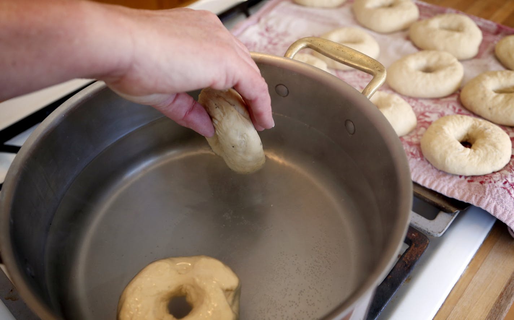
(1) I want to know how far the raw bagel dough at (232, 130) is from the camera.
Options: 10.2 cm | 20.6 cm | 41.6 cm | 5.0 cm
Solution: 41.6 cm
